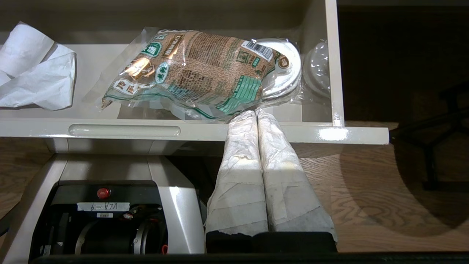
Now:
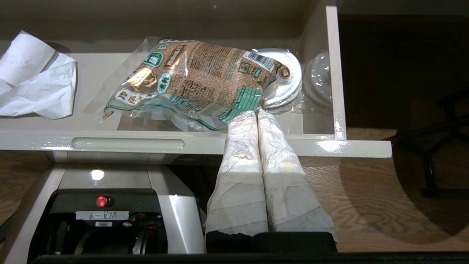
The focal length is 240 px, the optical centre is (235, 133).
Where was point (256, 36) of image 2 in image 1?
[255, 27]
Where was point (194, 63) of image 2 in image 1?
[192, 53]
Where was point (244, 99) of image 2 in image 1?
[242, 89]
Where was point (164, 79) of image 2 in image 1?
[162, 69]
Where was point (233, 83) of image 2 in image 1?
[231, 72]
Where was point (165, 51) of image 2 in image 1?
[163, 41]
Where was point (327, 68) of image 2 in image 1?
[326, 58]
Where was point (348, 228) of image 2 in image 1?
[348, 221]
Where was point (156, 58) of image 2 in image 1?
[154, 48]
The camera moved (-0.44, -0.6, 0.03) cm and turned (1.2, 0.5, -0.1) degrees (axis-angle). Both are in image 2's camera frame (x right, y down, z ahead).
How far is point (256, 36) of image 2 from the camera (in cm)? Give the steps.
In image 1: (255, 27)
Lens distortion: small
Corrected for the turn = (255, 27) rotated by (-1.2, -0.5, 0.1) degrees = (253, 33)
Parallax in x = 253 - 256 = -3 px, too small to triangulate
Depth ~ 40.4 cm
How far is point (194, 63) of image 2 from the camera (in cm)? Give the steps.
In image 1: (192, 53)
Lens distortion: small
Corrected for the turn = (192, 53) rotated by (-1.2, -0.5, 0.1) degrees = (190, 58)
Parallax in y = 58 - 63 = -5 px, too small to triangulate
Depth ~ 27.8 cm
